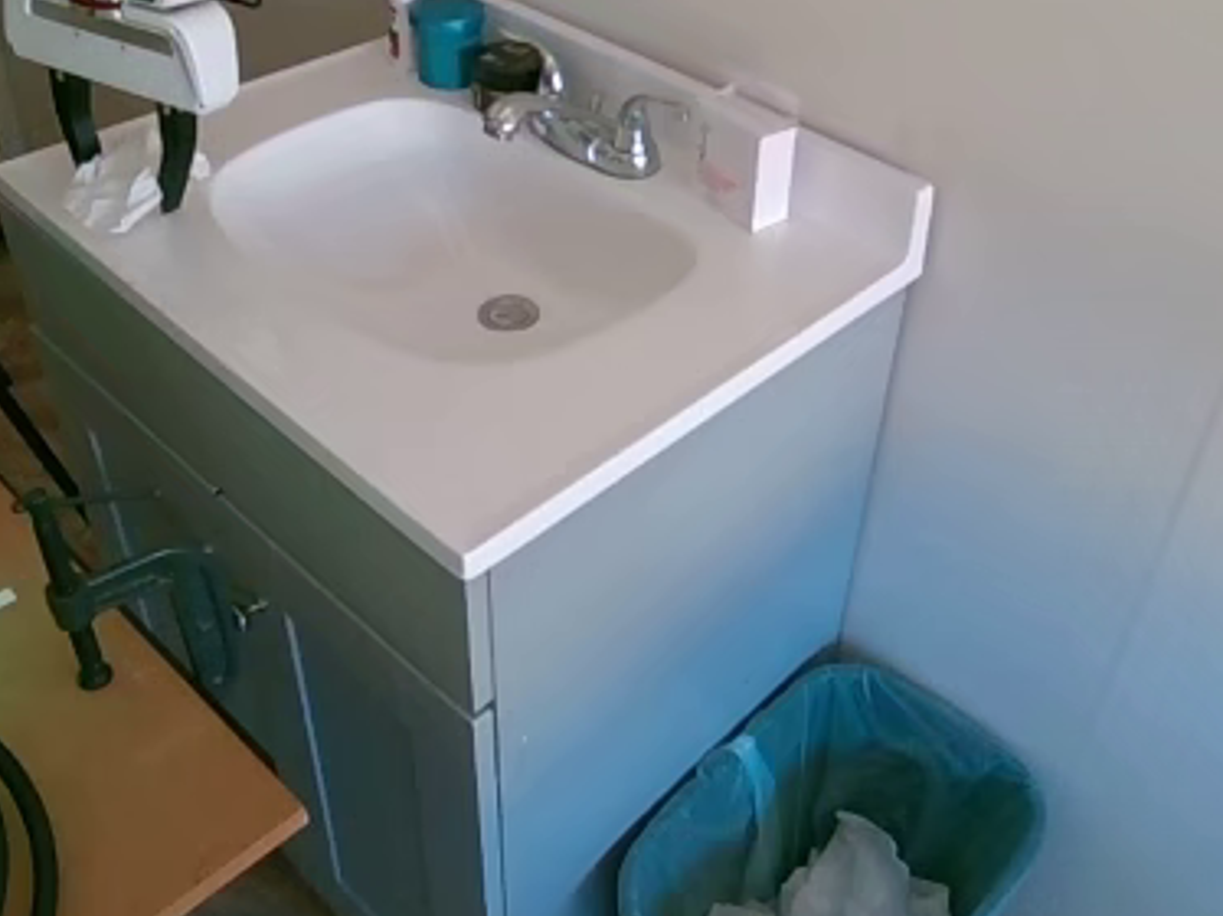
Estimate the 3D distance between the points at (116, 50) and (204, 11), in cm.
8.3
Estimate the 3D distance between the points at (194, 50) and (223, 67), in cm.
3.1
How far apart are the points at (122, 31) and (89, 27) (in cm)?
3.0
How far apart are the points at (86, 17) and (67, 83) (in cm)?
6.9
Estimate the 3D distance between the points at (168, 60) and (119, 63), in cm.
5.0
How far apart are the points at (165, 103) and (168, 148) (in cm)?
3.7
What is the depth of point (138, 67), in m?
0.942
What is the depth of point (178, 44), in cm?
91.0
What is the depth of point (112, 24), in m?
0.940
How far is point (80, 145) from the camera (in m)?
1.017
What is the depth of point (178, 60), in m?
0.922
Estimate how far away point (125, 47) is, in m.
0.940
